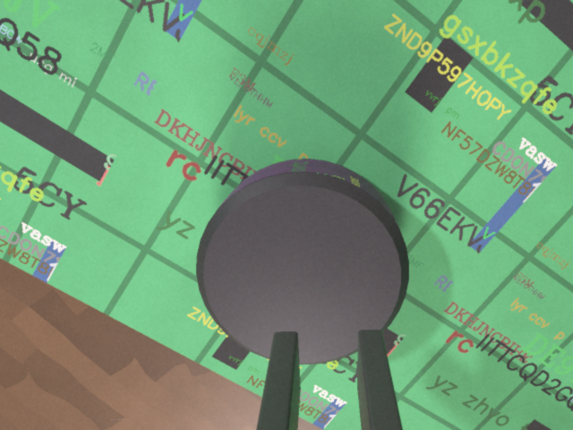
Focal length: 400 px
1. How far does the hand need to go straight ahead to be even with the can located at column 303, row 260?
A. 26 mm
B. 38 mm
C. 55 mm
B
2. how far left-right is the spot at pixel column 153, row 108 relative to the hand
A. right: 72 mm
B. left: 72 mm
B
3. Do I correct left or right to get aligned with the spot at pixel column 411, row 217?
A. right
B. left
A
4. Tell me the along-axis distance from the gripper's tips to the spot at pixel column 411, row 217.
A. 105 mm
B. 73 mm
B
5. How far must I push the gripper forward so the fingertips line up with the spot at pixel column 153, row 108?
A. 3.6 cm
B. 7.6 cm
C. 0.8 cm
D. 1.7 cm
B
